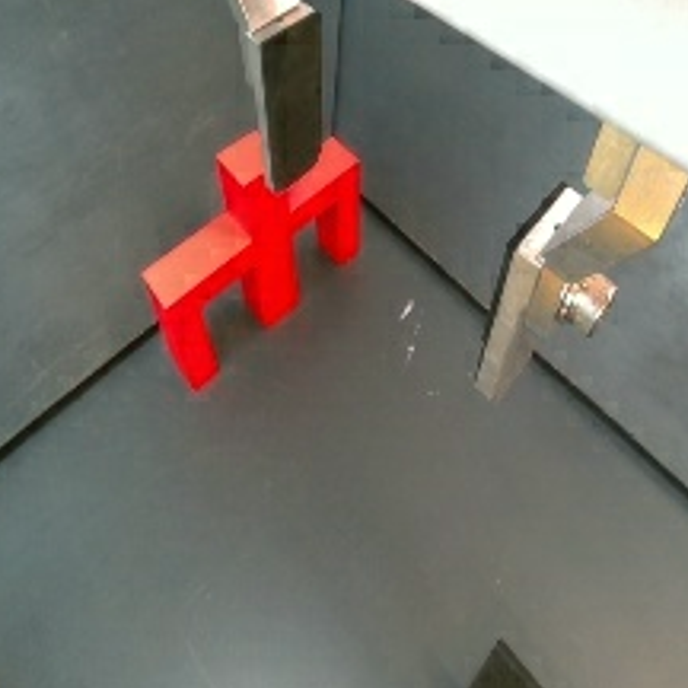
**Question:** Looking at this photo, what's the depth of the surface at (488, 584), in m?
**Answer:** ~0.282 metres

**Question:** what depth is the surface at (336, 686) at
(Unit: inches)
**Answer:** ~10.2 inches

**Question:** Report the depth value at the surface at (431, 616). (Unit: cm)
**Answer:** ~27.5 centimetres

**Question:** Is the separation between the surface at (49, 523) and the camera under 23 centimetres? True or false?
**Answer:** false

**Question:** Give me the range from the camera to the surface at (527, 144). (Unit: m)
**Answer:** ~0.354 metres

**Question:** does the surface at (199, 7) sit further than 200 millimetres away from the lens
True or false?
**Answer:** true

